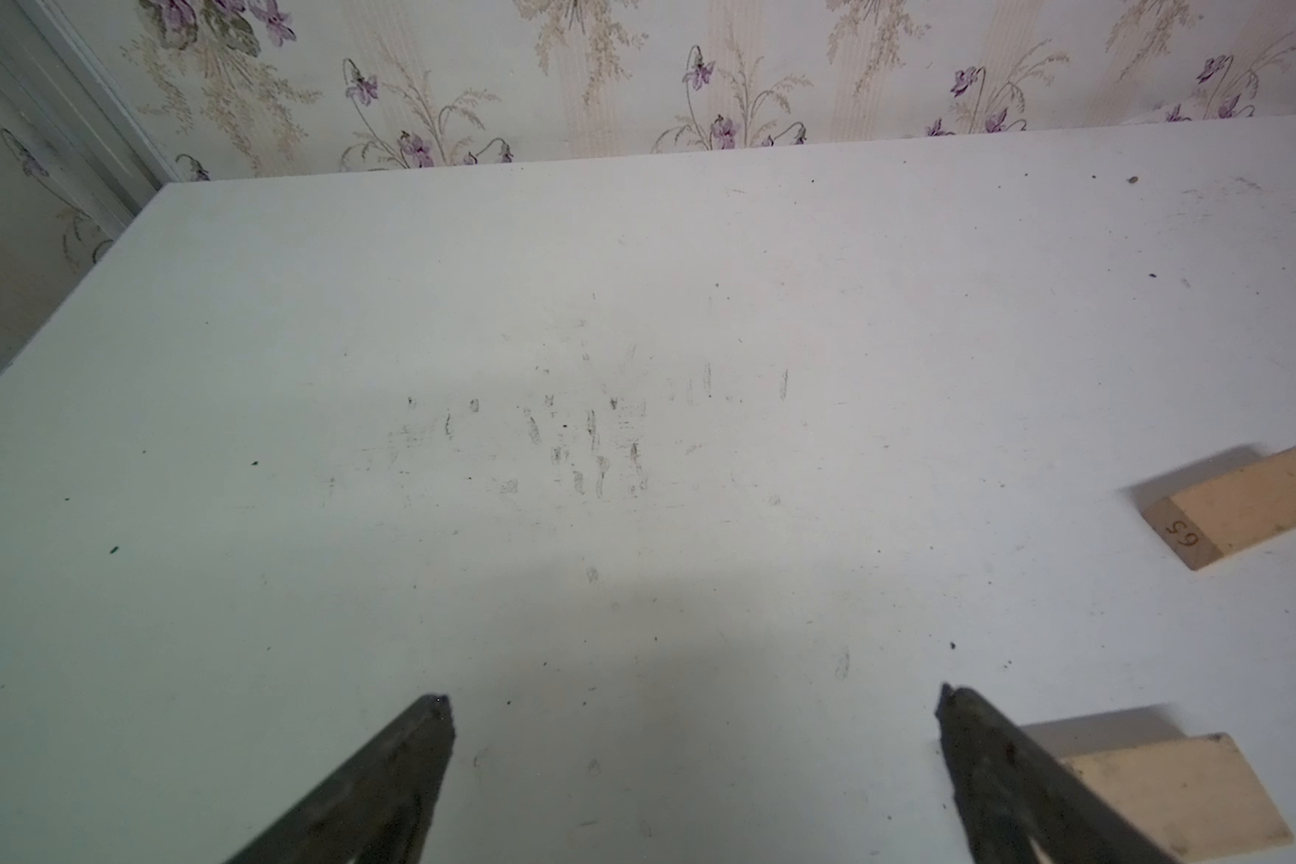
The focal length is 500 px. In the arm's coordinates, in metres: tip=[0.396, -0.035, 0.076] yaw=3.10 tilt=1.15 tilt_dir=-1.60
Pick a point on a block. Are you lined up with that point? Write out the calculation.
Block: pixel (1241, 508)
Where the gripper would land if it went straight down: (707, 769)
Offset right in the picture: about 0.200 m
Offset up in the picture: about 0.075 m
Picture right, in the arm's axes = (cos(yaw), sin(yaw)) = (cos(3.10), sin(3.10)) = (-0.999, 0.042)
Picture up, in the arm's axes = (-sin(yaw), cos(yaw)) = (-0.042, -0.999)
Move = offset right * picture right + offset up * picture up = 0.200 * (-0.999, 0.042) + 0.075 * (-0.042, -0.999) = (-0.203, -0.067) m
Goal = tip + move = (0.396, -0.035) + (-0.203, -0.067) = (0.193, -0.102) m
Length of the move = sqrt((-0.203)^2 + (-0.067)^2) = 0.214 m
Lined up (within 0.02 m)? 0.214 >= 0.02, so no
